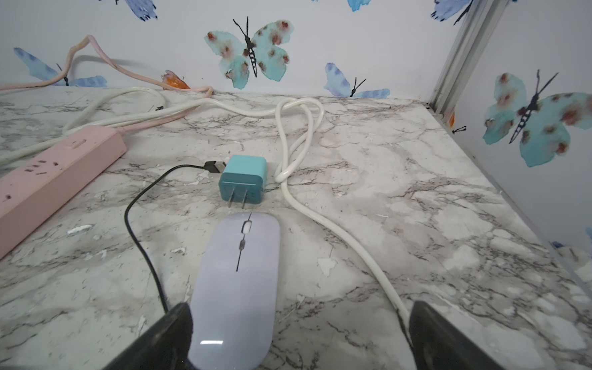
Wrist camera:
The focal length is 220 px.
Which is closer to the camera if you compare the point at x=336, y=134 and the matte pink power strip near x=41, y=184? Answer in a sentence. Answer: The nearer to the camera, of the point at x=336, y=134 and the matte pink power strip near x=41, y=184, is the matte pink power strip near x=41, y=184.
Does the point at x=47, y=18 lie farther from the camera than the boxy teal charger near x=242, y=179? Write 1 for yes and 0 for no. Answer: 1
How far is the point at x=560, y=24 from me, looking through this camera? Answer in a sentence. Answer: Relative to the camera, the point at x=560, y=24 sits at a depth of 29.8 centimeters.
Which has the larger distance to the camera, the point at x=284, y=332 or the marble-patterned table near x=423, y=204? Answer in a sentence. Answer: Of the pair the point at x=284, y=332 and the marble-patterned table near x=423, y=204, the one farther out is the marble-patterned table near x=423, y=204.
